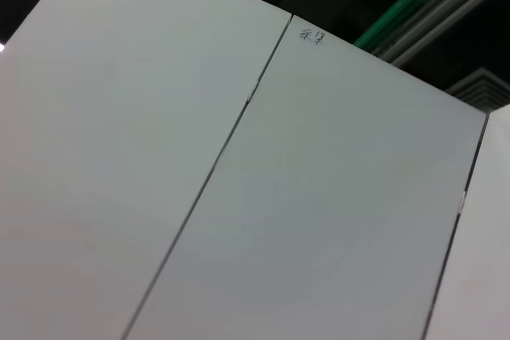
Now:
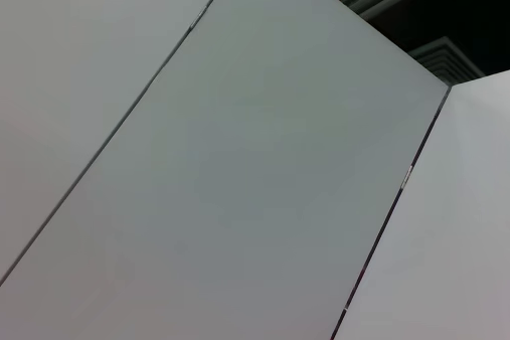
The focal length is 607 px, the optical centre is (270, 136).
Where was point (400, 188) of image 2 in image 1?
[458, 213]
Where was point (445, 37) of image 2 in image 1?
[481, 68]
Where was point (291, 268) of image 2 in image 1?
[370, 299]
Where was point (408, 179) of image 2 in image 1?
[464, 204]
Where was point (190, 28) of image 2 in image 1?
[247, 102]
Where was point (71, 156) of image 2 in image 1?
[166, 226]
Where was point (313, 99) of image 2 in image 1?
[364, 145]
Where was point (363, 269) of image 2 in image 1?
[437, 292]
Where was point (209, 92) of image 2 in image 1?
[272, 153]
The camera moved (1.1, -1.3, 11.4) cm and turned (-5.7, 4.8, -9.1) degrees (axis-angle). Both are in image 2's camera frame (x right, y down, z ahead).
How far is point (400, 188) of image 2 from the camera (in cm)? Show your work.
In image 1: (458, 213)
Lens distortion: small
Corrected for the turn = (458, 213) rotated by (5.7, -4.8, 9.1) degrees = (393, 175)
Disparity in y = 175 - 188 = -13 px
Pixels from centre = 175 - 136 = 39 px
Depth = (focal length * move down - pixels from centre * move ahead) / disparity = (607 * (-1.3) - 39 * 11.4) / (-13) = (-789.1 - 444.6) / (-13) = -1233.7 / (-13) = 94.9 cm
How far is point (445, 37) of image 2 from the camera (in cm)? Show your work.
In image 1: (481, 68)
Lens distortion: small
Corrected for the turn = (481, 68) rotated by (5.7, -4.8, 9.1) degrees = (441, 39)
Disparity in x = 441 - 445 = -4 px, too small to triangulate
Depth ≈ 298.1 cm
